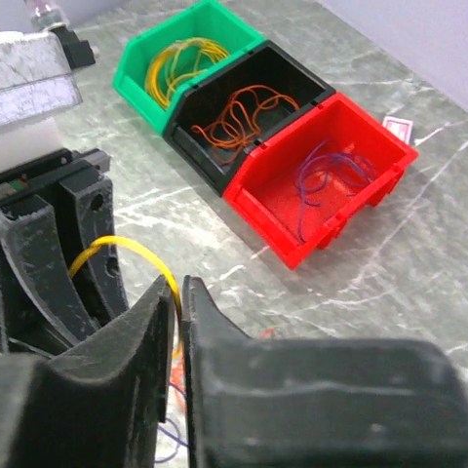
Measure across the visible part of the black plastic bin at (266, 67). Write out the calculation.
Real size ≈ 18.4 cm
Opposite edges: (185, 159), (295, 60)
Size in pixels = √((295 − 185)² + (159 − 60)²) = 148 px
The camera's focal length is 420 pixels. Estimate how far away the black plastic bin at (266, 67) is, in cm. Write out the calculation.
Depth = focal length × real size / size in pixels = 420 × 18.4 / 148 = 52.2 cm
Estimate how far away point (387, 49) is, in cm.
63.0
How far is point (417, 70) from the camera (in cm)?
60.6
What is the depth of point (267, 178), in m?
0.519
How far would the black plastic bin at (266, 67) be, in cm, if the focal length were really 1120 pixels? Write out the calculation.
Depth = focal length × real size / size in pixels = 1120 × 18.4 / 148 = 139.2 cm
